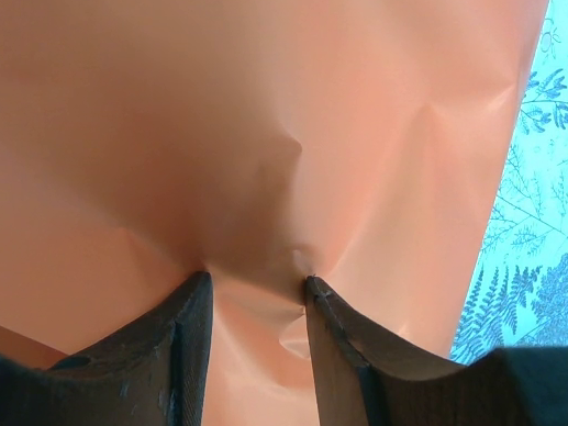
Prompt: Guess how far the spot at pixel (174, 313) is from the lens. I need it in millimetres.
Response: approximately 101 millimetres

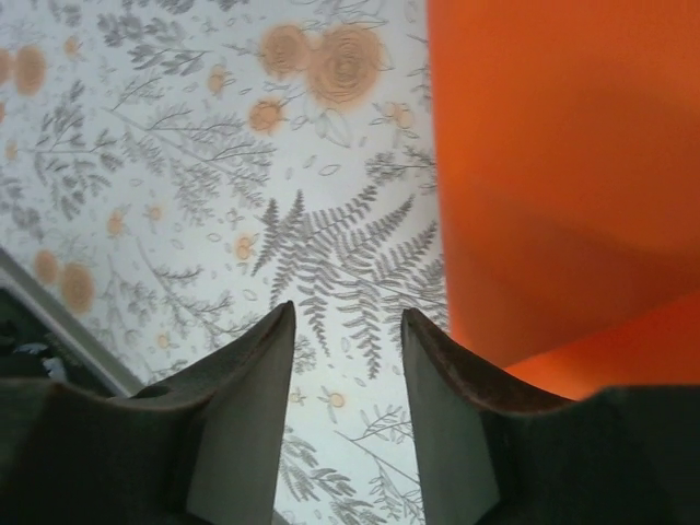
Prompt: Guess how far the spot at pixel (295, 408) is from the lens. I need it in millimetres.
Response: approximately 259 millimetres

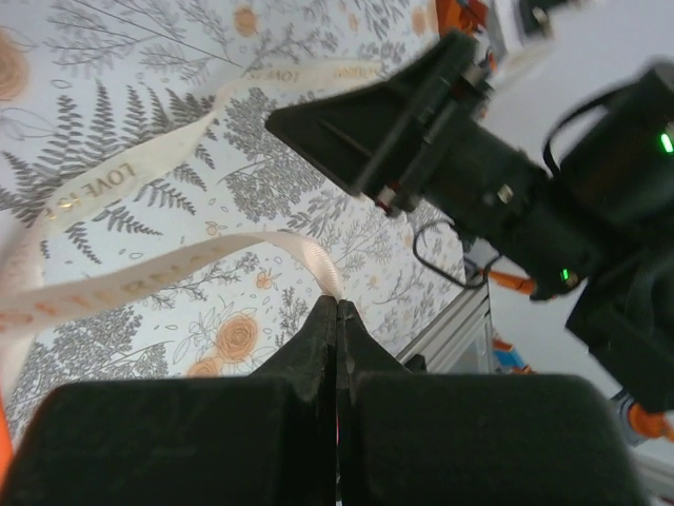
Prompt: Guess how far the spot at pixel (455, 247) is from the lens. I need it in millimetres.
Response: approximately 600 millimetres

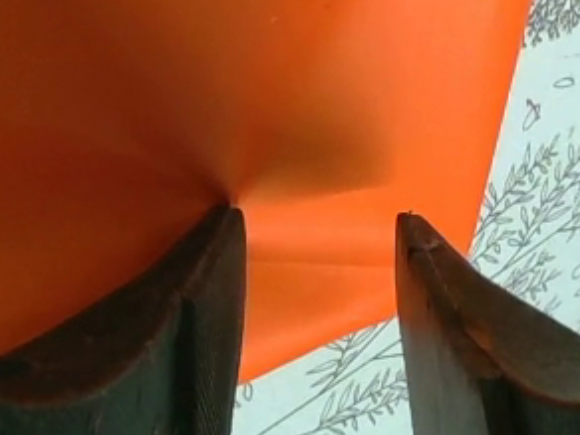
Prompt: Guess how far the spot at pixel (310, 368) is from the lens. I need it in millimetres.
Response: approximately 197 millimetres

